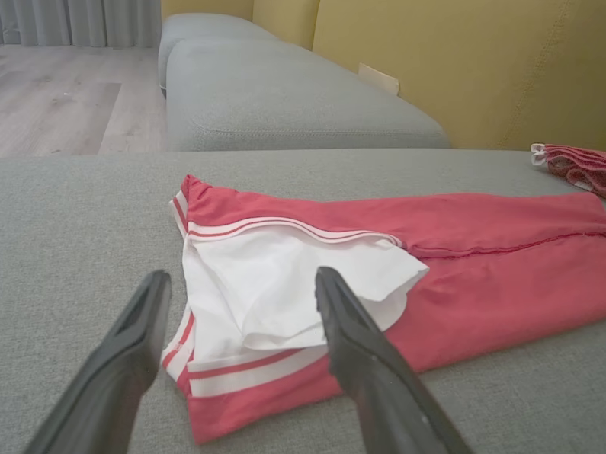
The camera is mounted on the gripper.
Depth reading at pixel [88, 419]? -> 56 millimeters
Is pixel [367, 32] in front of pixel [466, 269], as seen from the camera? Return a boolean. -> false
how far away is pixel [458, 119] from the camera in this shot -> 868 millimeters
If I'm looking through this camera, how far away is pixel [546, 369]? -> 246 millimeters
